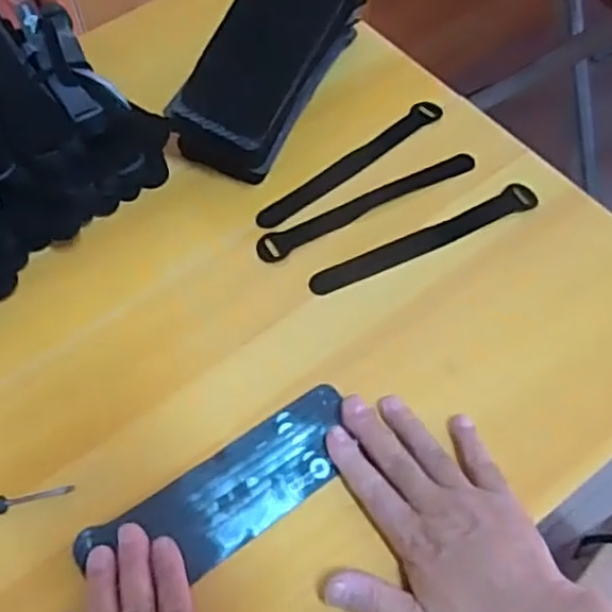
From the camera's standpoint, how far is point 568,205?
1.867 feet

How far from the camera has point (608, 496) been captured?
3.162 feet

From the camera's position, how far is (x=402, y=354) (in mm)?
514

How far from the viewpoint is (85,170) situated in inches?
20.84

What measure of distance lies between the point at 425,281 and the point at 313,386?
0.402 ft

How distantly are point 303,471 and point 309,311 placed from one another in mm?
119

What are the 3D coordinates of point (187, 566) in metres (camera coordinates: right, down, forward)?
(-0.073, 0.160, 0.433)

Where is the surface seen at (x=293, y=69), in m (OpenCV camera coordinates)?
(-0.010, -0.191, 0.559)

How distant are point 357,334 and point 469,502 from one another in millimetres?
140

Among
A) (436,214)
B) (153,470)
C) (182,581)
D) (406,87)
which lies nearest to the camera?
(182,581)

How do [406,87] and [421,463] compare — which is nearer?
[421,463]

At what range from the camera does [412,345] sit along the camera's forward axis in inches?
20.42

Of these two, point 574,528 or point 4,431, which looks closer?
point 4,431

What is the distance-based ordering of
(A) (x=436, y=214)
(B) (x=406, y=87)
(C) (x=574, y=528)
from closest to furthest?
(A) (x=436, y=214) < (B) (x=406, y=87) < (C) (x=574, y=528)

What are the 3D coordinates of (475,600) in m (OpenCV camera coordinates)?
(0.091, 0.159, 0.395)

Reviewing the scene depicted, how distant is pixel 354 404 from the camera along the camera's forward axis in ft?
1.573

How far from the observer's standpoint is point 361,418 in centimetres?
47.6

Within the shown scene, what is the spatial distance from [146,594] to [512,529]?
0.718 feet

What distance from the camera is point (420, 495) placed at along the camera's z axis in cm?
44.2

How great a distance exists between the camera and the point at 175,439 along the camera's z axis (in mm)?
478

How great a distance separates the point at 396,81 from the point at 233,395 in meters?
0.336

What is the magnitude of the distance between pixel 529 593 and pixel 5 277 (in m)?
0.413
